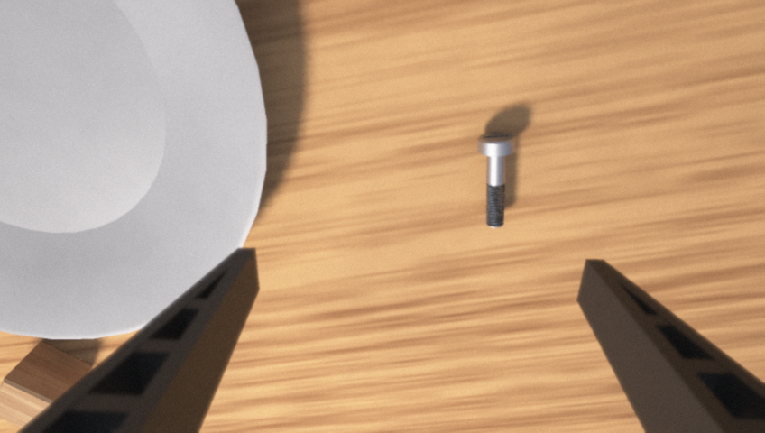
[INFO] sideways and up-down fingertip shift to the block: Left by 18.7 cm, down by 12.6 cm
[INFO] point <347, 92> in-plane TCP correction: Left by 2.5 cm, up by 1.8 cm
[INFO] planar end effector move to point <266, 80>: Left by 5.9 cm, up by 2.3 cm
